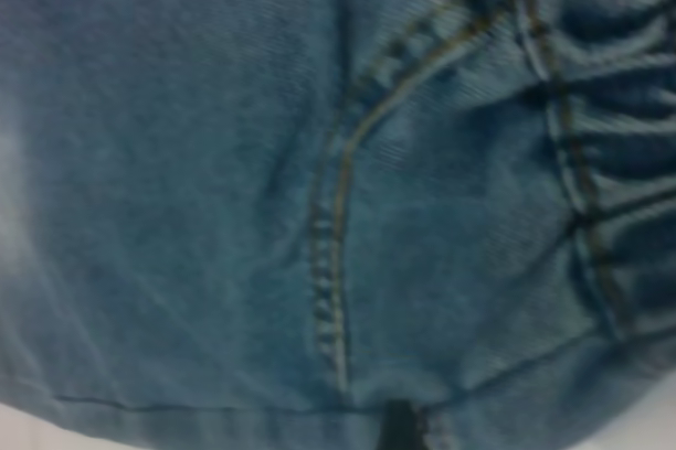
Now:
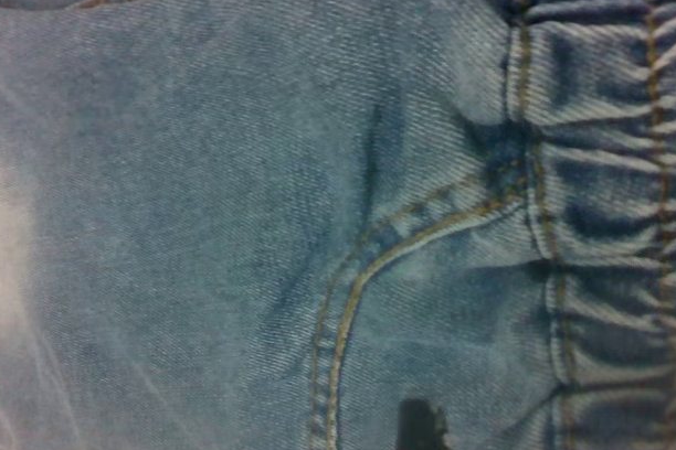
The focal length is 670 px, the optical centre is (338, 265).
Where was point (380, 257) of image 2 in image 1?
[366, 118]
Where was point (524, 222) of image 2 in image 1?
[515, 40]
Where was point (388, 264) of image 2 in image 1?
[375, 124]
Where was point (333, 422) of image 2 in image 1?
[338, 306]
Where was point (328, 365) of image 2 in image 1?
[327, 247]
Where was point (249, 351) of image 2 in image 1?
[245, 244]
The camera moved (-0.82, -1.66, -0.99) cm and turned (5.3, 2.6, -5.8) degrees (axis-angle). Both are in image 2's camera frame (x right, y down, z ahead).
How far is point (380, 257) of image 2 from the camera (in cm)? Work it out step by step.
Match in image 1: (366, 118)
Lens distortion: small
With the camera's turn undone = (366, 118) rotated by (-5.3, -2.6, 5.8) degrees = (347, 184)
Parallax in y = 184 - 257 = -73 px
Pixels from centre = 184 - 265 = -81 px
Depth = (focal length × move down - pixels from centre × move ahead) / parallax = (670 × (-1.66) - (-81) × (-0.99)) / (-73) = (-1112.2 - 80.19) / (-73) = -1192.39 / (-73) = 16.3 cm
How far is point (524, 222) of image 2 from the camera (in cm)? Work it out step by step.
Match in image 1: (515, 40)
Lens distortion: small
With the camera's turn undone = (515, 40) rotated by (-5.3, -2.6, 5.8) degrees = (497, 126)
Parallax in y = 126 - 222 = -96 px
Pixels from centre = 126 - 265 = -139 px
Depth = (focal length × move down - pixels from centre × move ahead) / parallax = (670 × (-1.66) - (-139) × (-0.99)) / (-96) = (-1112.2 - 137.61) / (-96) = -1249.81 / (-96) = 13.0 cm
